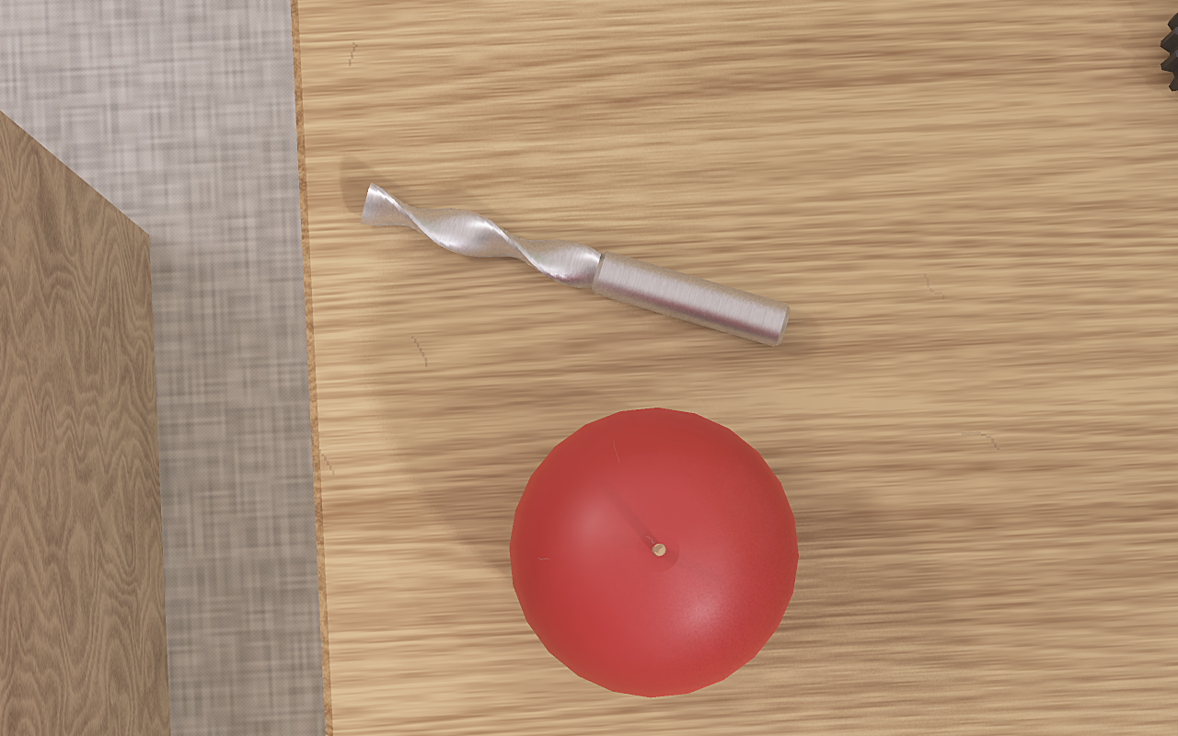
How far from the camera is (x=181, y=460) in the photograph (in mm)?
1543

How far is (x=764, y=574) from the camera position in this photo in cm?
55.8

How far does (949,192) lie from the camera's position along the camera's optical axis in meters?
0.616

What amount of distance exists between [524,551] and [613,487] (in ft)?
0.086

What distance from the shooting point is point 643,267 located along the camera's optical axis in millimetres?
604

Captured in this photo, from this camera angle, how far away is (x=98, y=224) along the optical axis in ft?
4.535

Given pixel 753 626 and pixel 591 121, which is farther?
pixel 591 121

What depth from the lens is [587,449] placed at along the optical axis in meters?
0.563

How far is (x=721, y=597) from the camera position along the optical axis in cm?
55.3

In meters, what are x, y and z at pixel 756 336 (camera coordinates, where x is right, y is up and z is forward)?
(0.039, 0.007, 0.604)

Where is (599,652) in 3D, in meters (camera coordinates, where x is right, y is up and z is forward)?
(0.002, -0.061, 0.558)

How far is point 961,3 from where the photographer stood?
62.0 cm

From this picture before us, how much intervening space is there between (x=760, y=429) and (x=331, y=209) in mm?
113

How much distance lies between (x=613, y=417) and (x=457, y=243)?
6.3 cm

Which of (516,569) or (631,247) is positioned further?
(631,247)

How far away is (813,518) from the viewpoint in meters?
0.609

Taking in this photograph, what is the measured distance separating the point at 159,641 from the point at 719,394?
950 mm

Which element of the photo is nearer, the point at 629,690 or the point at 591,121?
the point at 629,690

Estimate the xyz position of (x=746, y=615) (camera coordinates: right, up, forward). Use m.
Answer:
(0.034, -0.052, 0.557)

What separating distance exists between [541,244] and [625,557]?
0.092 metres

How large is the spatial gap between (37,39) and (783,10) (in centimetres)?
102.2
